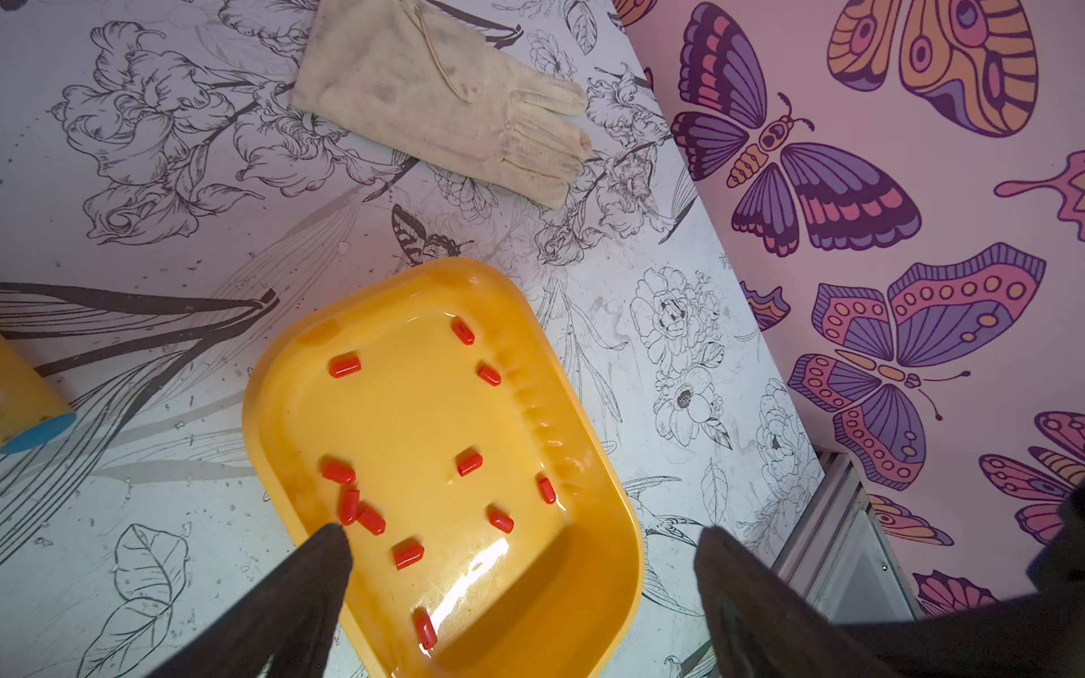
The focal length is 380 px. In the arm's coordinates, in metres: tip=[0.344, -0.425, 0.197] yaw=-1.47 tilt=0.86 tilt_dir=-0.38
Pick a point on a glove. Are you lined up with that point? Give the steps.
Glove: pixel (401, 74)
Spot straight below the gripper: (392, 483)
Offset right in the picture ~ -0.020 m (measured in the arm's xy plane; from this camera angle, the point appears right of the landing spot)
Offset up in the picture ~ 0.292 m
Picture right, in the arm's axes = (cos(yaw), sin(yaw)) = (cos(-1.47), sin(-1.47)) = (0.101, -0.995)
Picture up, in the arm's axes = (-sin(yaw), cos(yaw)) = (0.995, 0.101)
Move = offset right * picture right + offset up * picture up = -0.020 * (0.101, -0.995) + 0.292 * (0.995, 0.101) = (0.289, 0.049) m
Goal = tip + move = (0.344, -0.425) + (0.289, 0.049) = (0.633, -0.376) m
Length of the move = sqrt(0.289**2 + 0.049**2) = 0.293 m
Lined up (within 0.02 m)? 0.293 >= 0.02, so no
